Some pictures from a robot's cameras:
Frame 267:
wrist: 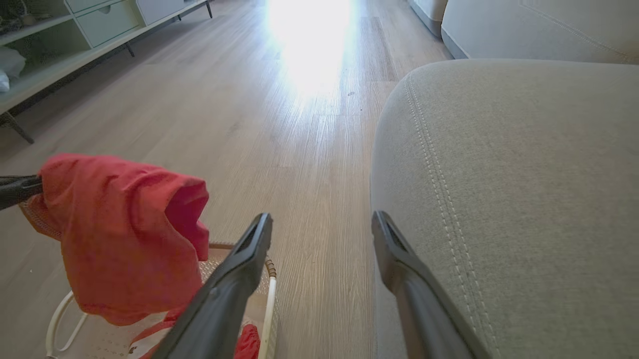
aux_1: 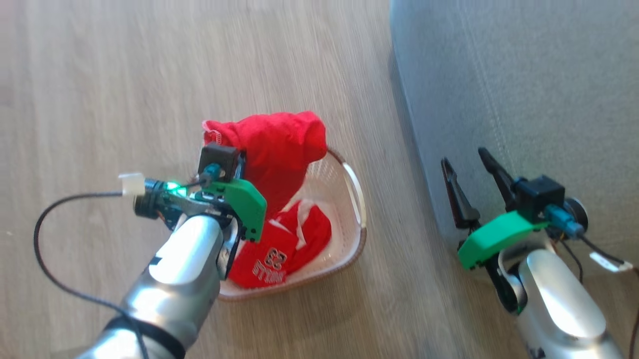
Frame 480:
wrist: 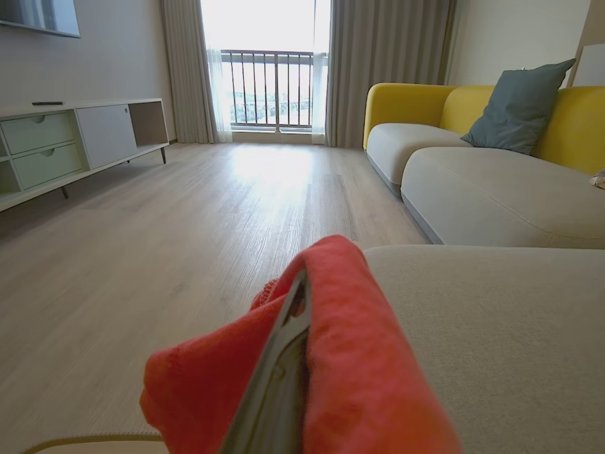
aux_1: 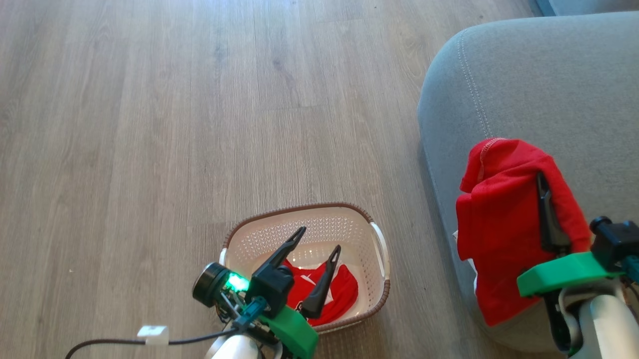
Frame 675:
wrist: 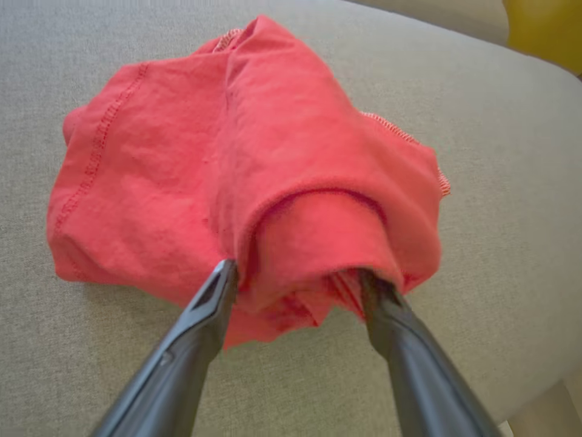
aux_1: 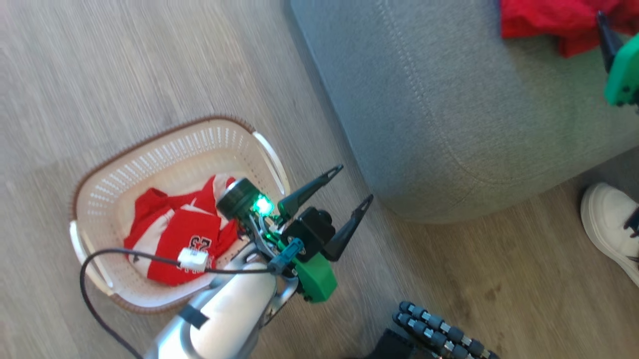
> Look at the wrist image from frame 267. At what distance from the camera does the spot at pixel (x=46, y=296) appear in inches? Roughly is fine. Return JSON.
{"estimate_in": 20}
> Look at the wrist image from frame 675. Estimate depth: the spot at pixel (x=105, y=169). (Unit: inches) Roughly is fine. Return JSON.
{"estimate_in": 6}
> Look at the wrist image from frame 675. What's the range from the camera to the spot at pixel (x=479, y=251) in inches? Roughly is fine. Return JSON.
{"estimate_in": 11}
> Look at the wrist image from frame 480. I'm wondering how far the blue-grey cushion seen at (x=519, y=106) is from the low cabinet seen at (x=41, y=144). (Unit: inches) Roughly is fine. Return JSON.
{"estimate_in": 83}
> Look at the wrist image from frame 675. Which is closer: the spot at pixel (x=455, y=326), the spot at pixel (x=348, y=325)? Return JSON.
{"estimate": "spot at pixel (x=348, y=325)"}
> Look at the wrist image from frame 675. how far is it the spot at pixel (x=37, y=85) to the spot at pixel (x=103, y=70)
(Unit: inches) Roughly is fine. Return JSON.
{"estimate_in": 2}
